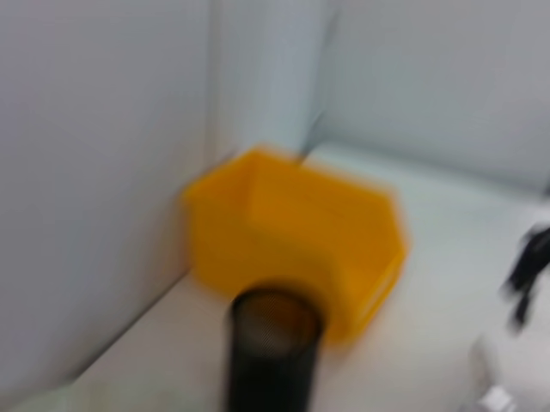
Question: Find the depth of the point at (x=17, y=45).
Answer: 33 cm

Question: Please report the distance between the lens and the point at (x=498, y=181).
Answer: 87 cm

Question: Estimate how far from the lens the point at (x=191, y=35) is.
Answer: 50 cm

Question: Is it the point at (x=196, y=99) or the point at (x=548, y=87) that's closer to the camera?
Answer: the point at (x=196, y=99)

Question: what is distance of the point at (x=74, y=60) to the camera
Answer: 37 cm

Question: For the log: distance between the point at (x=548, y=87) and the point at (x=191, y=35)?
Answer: 56 cm

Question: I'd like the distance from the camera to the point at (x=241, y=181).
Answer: 64 cm

